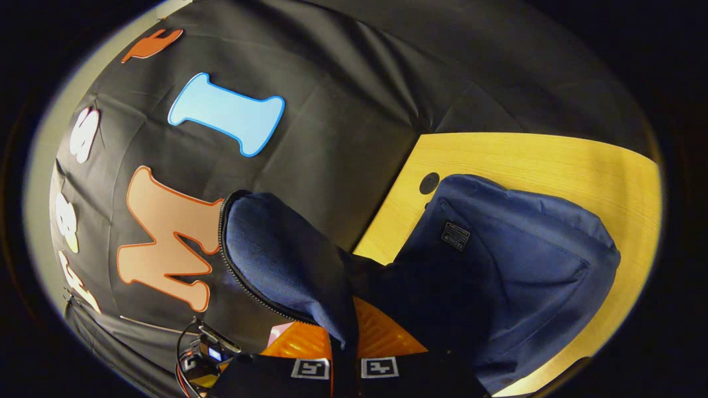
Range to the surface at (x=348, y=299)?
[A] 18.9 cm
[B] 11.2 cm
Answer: B
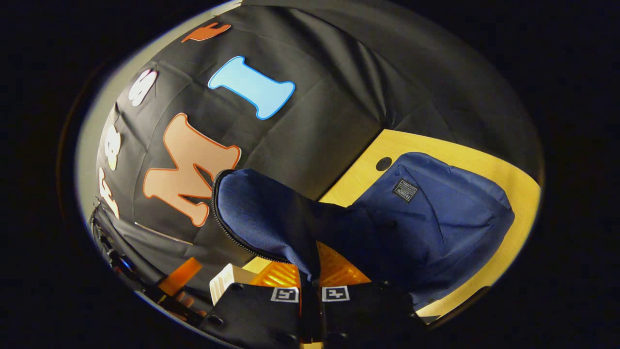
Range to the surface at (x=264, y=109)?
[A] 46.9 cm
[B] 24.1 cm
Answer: A
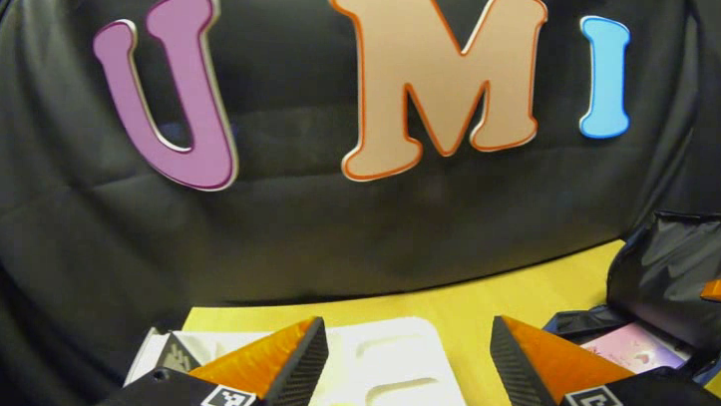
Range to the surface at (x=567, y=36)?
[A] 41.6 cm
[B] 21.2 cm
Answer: A
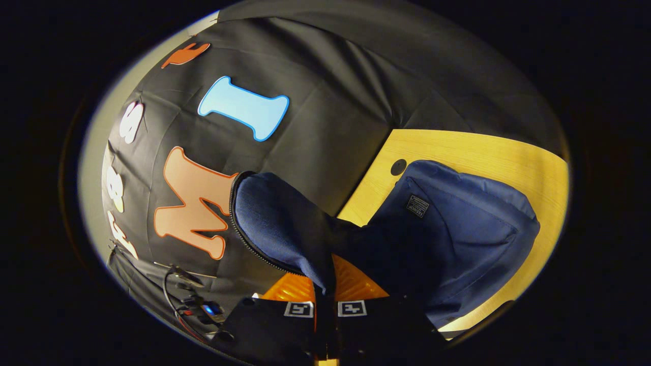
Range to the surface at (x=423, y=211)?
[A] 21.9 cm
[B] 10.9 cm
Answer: A
